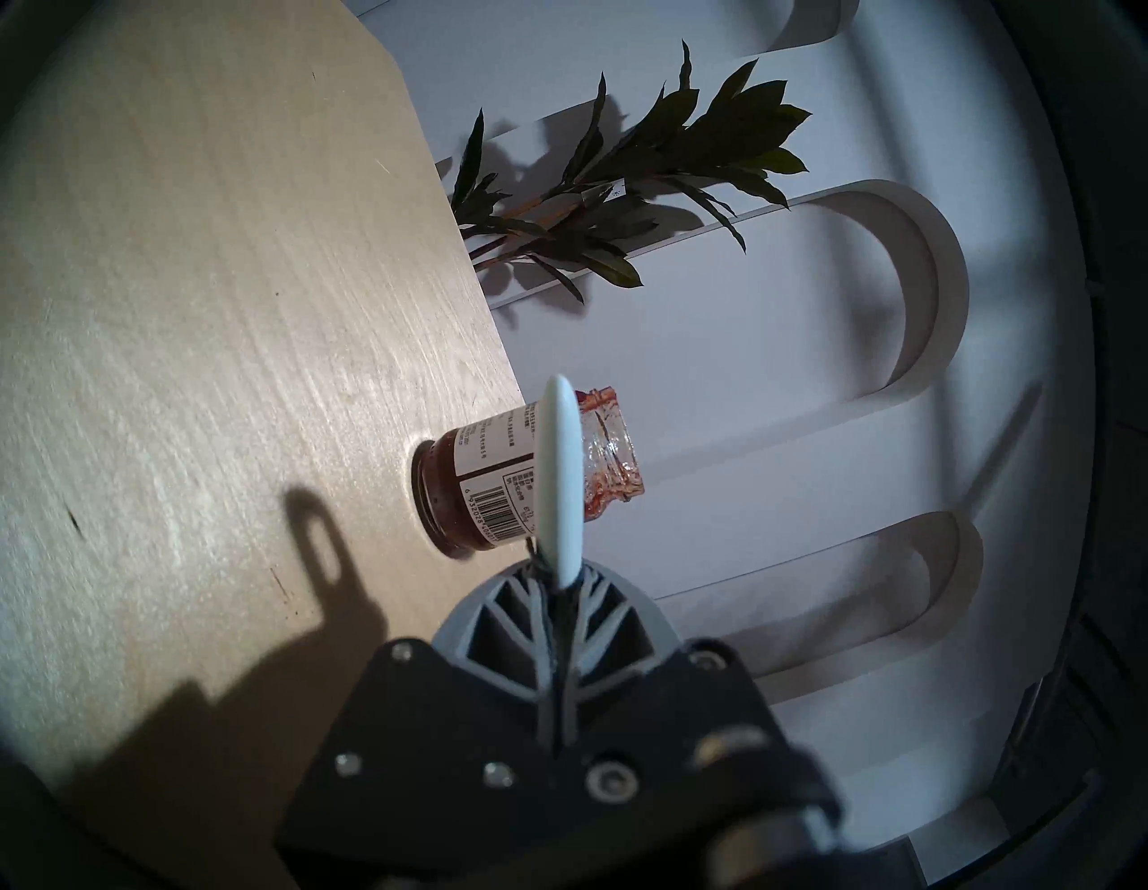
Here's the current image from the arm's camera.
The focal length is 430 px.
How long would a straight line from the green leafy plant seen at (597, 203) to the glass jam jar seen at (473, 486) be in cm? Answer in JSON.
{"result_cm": 127.2}
